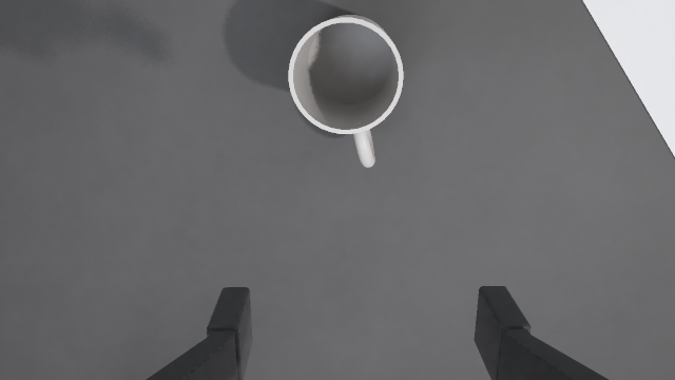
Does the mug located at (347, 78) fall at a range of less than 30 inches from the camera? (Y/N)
Y
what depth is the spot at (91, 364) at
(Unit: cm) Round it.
It's about 55 centimeters away.
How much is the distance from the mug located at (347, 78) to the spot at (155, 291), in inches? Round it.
About 11 inches apart.
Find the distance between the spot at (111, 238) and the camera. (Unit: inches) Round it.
That's 20 inches.
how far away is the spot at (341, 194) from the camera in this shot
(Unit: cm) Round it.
Maybe 47 centimeters.
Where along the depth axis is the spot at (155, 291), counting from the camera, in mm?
It's 513 millimeters away.
